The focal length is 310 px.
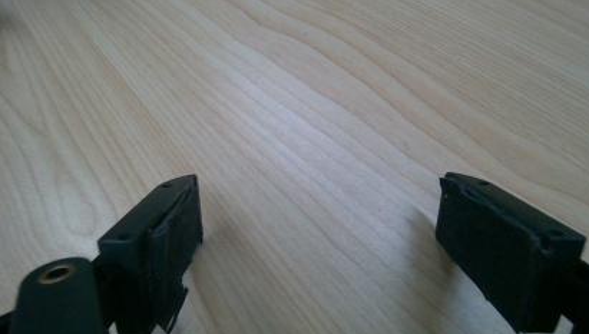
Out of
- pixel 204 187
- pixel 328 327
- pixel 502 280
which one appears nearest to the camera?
pixel 502 280

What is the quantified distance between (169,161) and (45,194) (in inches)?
1.77

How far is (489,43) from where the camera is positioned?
148 millimetres

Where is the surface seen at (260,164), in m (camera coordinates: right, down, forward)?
(-0.013, -0.001, 0.116)

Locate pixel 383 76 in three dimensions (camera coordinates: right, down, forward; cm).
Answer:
(3.9, -4.0, 13.8)

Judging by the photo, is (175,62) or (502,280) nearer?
(502,280)

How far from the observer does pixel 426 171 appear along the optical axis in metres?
0.114

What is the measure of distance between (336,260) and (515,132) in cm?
8.9

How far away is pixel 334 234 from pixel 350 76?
72 mm

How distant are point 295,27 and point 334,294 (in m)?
0.125

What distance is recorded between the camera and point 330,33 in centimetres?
15.3

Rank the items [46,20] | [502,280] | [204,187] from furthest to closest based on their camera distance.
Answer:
[46,20], [204,187], [502,280]

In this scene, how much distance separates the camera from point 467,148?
0.391 feet

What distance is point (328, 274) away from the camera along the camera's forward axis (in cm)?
9.6

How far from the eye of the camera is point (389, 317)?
0.090m

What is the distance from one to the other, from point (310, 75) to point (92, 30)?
0.114 meters

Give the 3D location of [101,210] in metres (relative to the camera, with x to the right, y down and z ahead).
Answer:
(-0.067, 0.015, 0.107)

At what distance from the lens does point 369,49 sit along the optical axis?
147 millimetres

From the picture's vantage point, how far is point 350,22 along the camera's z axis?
157 millimetres

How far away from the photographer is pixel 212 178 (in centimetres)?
11.3

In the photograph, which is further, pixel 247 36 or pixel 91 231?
pixel 247 36

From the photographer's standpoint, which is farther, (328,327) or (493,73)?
(493,73)

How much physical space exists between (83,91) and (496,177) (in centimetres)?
17.1
